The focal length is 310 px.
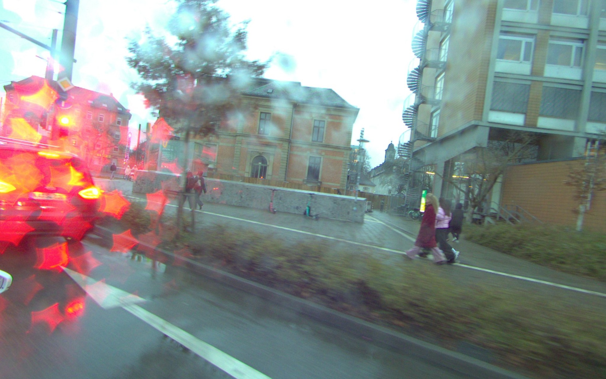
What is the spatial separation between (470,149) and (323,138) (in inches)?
636

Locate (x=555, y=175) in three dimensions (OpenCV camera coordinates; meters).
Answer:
(16.00, -1.38, 19.84)

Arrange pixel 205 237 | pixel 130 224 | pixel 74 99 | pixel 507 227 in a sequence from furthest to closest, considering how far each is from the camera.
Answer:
pixel 507 227 → pixel 74 99 → pixel 130 224 → pixel 205 237

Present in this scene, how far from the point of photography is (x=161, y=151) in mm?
27789

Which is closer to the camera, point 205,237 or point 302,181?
point 205,237

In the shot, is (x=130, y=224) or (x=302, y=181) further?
(x=302, y=181)

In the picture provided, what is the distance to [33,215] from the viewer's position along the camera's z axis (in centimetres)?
499

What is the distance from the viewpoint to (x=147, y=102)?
21.8 feet

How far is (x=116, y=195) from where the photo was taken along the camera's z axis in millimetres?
10312

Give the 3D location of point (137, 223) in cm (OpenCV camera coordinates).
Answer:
(-420, 62, 783)

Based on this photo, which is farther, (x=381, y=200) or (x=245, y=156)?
(x=381, y=200)

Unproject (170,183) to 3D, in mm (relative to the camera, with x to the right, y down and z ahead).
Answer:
(-8214, -885, 19064)

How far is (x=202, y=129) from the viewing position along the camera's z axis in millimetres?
7417

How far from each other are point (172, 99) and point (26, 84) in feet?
29.3

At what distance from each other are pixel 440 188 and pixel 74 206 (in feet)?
94.6

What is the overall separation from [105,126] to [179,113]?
7.74m

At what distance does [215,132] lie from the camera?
26.4 feet

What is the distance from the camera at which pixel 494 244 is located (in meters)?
13.1

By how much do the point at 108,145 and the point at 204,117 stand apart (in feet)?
27.7

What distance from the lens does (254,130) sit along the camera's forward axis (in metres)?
35.0

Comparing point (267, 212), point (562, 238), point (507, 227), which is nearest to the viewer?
point (562, 238)

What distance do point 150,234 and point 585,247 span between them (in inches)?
496

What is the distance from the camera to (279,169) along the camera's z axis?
3514 cm
